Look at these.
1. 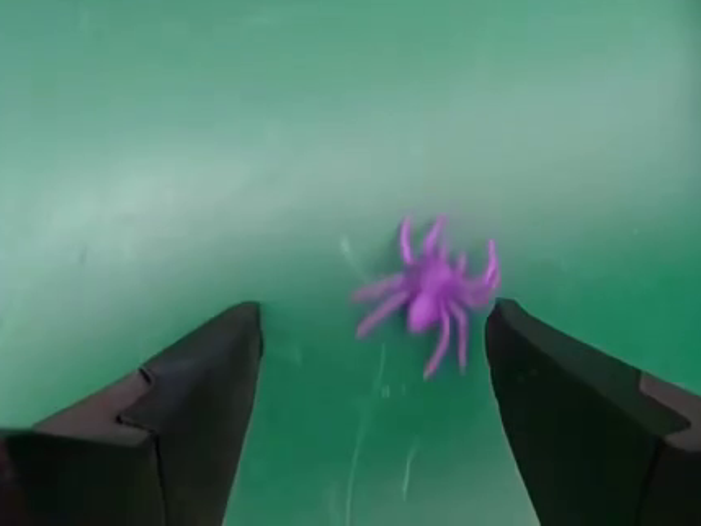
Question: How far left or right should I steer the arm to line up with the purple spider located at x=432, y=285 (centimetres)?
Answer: right: 1.3 cm

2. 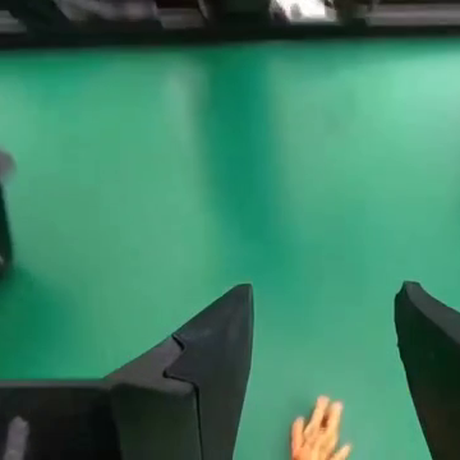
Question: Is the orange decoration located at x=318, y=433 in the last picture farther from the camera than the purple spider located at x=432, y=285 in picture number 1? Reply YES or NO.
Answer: YES

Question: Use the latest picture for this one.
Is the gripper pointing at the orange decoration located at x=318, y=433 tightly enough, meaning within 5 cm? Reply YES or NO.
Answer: NO

